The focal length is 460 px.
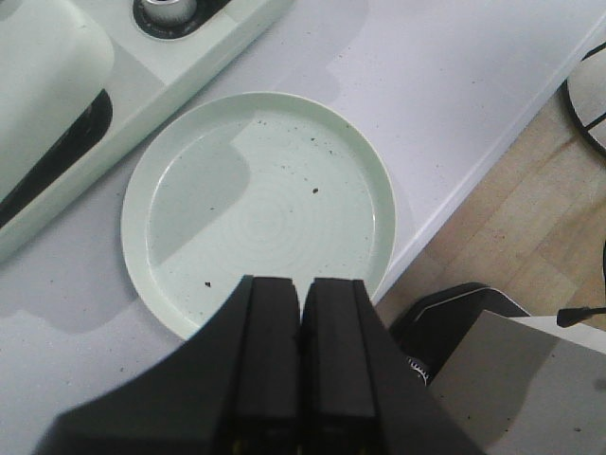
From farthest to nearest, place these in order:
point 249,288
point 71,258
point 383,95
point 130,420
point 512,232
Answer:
point 512,232 > point 383,95 > point 71,258 > point 249,288 > point 130,420

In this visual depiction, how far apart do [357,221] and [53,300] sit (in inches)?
8.38

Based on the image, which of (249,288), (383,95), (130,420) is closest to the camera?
(130,420)

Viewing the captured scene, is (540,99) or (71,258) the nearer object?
(71,258)

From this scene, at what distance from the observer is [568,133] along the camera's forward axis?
1228 mm

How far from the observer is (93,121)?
290 mm

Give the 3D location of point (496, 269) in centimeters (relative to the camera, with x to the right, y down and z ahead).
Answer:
(46.5, 15.2, 112.6)

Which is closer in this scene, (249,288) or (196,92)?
(249,288)

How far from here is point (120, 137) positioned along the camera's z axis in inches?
11.63

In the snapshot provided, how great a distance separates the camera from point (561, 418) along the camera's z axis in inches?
21.67

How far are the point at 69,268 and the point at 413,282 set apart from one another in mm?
911

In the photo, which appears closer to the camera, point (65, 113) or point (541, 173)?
point (65, 113)

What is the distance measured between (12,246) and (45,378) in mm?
87

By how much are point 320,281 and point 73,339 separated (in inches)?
10.24

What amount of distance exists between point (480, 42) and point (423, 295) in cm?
82.0

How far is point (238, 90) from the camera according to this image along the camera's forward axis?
1.183 feet

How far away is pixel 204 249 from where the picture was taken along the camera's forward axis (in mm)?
321

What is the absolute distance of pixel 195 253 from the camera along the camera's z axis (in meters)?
0.320

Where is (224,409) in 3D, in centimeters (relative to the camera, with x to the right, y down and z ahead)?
(-1.2, 3.0, 6.8)

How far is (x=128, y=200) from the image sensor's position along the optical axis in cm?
31.5

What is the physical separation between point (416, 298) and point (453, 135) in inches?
32.07

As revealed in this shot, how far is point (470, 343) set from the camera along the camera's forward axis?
85.8 cm

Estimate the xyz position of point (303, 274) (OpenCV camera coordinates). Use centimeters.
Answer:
(0.0, 4.6, 31.7)
